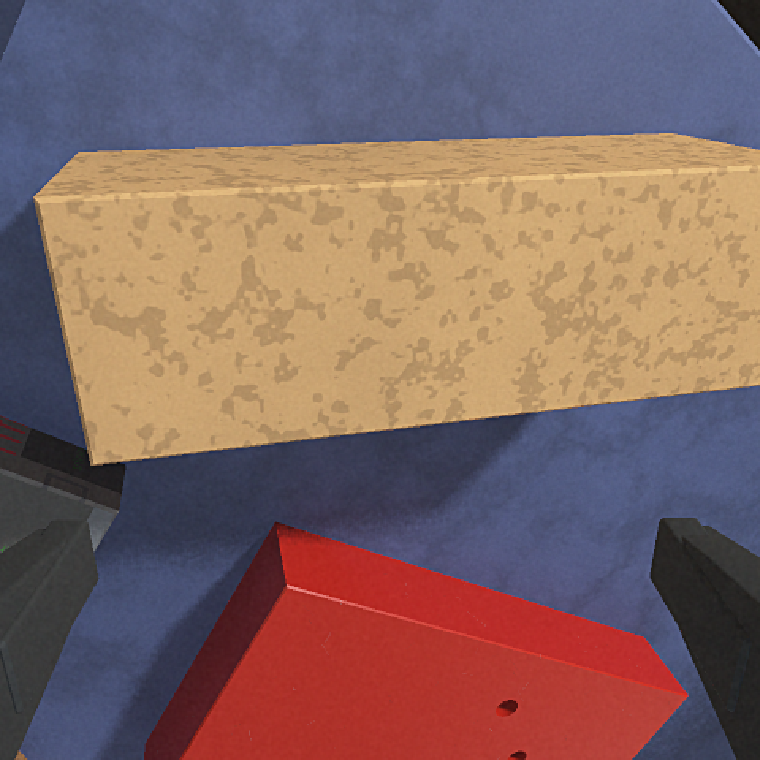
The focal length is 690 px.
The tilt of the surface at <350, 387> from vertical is 90°.
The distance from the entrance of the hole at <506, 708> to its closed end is 5 mm.
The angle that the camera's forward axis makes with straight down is 30°.
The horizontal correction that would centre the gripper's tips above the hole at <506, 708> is 146 mm.
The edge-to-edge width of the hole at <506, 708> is 8 mm.
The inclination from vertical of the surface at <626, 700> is 90°.
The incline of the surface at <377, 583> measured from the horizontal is 90°.
